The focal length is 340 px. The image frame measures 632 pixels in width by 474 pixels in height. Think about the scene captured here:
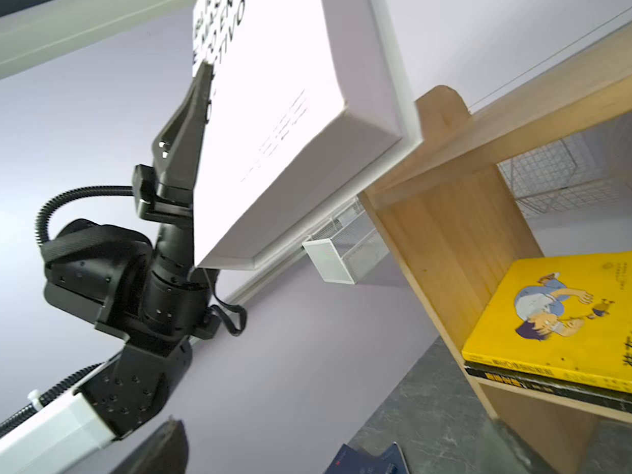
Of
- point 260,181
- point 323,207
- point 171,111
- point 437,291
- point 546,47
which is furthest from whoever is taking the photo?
point 171,111

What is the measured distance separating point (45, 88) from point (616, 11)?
0.90 m

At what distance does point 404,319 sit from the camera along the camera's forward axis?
0.87 meters

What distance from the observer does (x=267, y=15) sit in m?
0.17

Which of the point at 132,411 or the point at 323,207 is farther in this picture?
the point at 132,411

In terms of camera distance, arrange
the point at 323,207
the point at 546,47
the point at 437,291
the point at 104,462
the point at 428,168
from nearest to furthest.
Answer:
the point at 323,207
the point at 428,168
the point at 437,291
the point at 546,47
the point at 104,462

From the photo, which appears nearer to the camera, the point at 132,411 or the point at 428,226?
the point at 132,411

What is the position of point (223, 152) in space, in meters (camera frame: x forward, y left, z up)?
(0.203, 0.053, 0.046)

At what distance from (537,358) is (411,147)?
0.26 metres

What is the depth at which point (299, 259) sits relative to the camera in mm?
789

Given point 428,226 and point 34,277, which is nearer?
point 428,226

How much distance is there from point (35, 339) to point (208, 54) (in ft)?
2.01

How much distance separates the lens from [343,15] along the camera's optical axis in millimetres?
139

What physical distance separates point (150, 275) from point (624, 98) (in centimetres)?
32.3

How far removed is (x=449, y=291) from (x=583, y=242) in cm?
38.8

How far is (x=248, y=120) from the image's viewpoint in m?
0.18

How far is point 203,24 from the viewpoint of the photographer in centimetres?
27.6

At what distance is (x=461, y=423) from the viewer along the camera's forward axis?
0.59 metres

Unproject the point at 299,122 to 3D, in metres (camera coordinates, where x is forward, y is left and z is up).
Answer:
(0.135, 0.006, 0.041)

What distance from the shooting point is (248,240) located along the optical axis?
0.20 meters

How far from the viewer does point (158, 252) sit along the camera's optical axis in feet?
0.91

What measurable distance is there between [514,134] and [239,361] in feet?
2.15

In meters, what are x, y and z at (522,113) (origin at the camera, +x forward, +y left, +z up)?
(0.222, -0.138, 0.076)
